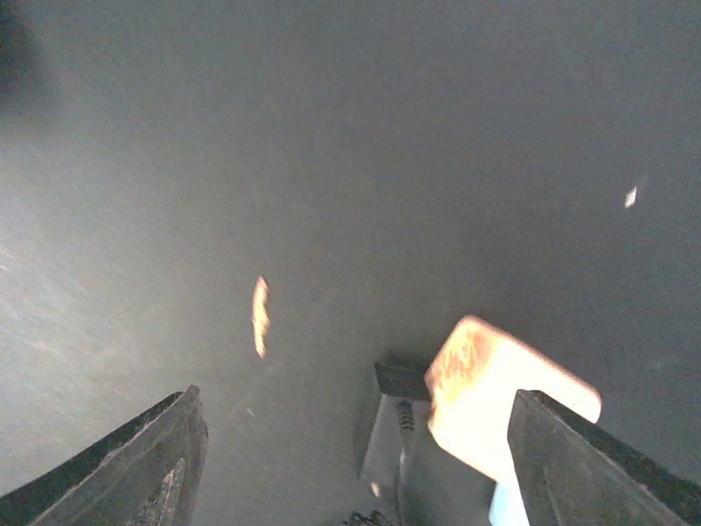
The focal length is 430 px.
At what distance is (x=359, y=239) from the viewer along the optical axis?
0.762 ft

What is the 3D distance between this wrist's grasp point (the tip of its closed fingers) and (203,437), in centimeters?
3.5

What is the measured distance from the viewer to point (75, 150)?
219 millimetres

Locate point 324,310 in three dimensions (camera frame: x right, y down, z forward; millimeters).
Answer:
(-12, 25, 233)

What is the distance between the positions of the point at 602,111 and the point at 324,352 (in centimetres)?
20.5

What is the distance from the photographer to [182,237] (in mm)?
225

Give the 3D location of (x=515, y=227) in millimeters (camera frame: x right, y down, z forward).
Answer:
(94, -21, 238)

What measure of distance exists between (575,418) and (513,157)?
7.33 inches

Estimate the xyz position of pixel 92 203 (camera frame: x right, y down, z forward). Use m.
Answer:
(-0.132, -0.032, 0.221)

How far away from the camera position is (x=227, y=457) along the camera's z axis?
9.25 inches

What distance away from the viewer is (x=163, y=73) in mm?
219

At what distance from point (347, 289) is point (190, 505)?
155 mm

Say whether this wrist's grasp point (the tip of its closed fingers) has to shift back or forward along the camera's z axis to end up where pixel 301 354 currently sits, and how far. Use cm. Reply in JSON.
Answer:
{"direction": "forward", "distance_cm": 13.9}

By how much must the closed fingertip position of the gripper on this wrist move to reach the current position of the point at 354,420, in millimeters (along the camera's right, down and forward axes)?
(2, 54, 143)

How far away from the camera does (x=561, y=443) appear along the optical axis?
2.90 inches

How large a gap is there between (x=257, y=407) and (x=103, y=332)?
3.59 inches

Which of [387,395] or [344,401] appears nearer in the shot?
[387,395]

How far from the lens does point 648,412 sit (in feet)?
0.823

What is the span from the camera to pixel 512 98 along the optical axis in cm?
23.3

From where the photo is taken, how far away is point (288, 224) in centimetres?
22.9

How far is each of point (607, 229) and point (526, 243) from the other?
49 millimetres

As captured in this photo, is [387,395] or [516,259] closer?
[387,395]

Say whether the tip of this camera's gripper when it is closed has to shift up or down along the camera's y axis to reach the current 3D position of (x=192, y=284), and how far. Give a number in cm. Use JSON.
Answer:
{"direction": "up", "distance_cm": 2.3}

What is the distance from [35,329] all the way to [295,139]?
6.67 inches
